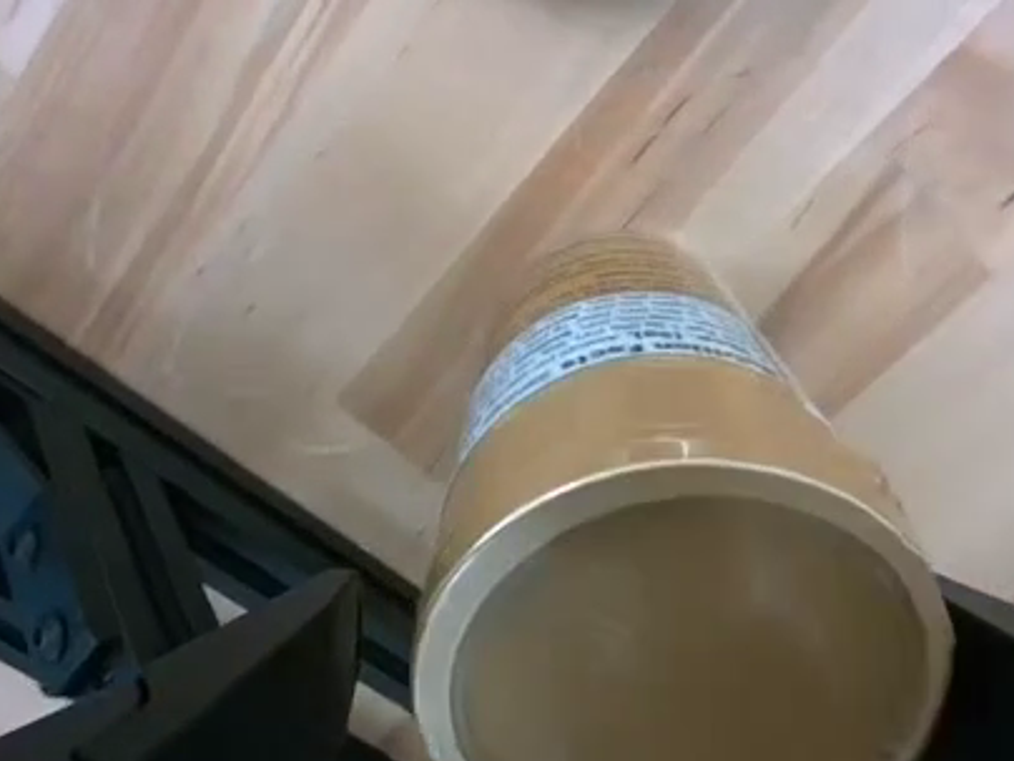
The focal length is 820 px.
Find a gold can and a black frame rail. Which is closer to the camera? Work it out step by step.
Gold can: pixel (613, 377), depth ≈ 9.3 cm
Black frame rail: pixel (51, 506), depth ≈ 15.1 cm
Depths: 9.3 < 15.1
Closer to the camera: gold can
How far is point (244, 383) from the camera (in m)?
0.188
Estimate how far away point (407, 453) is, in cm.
19.7
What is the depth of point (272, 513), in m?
0.194
